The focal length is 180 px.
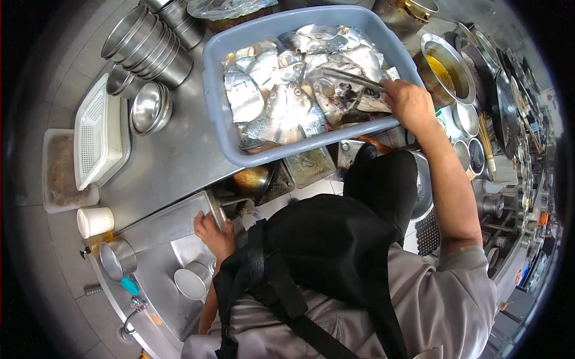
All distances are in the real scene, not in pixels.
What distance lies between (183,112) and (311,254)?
56.1 centimetres

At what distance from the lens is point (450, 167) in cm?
21.8

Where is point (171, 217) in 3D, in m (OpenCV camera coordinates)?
(-0.373, 0.123, 0.496)

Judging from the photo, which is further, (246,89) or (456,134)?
(456,134)

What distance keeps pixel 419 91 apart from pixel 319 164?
73.3cm

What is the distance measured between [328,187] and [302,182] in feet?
1.264

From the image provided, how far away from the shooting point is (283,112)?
1.271 feet

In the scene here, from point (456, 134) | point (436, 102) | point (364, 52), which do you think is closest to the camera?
point (364, 52)

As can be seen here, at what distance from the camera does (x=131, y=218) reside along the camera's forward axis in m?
0.496

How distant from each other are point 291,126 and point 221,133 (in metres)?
0.148

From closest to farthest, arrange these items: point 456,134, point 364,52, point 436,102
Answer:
point 364,52 → point 436,102 → point 456,134

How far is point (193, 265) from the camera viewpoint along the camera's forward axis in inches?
32.77

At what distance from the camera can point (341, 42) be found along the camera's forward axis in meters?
0.353

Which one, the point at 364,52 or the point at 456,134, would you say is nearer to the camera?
the point at 364,52

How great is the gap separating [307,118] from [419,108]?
234mm

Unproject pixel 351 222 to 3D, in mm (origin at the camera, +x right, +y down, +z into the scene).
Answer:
(92, 62, 246)

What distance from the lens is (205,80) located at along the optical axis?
33.8cm

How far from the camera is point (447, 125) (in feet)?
1.651

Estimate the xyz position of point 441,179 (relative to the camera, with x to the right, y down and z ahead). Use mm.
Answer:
(267, 0, 233)

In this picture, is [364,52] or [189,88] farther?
[189,88]

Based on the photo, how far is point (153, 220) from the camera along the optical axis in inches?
19.45

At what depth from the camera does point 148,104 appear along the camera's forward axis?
434mm

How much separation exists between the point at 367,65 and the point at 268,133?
11.60 inches
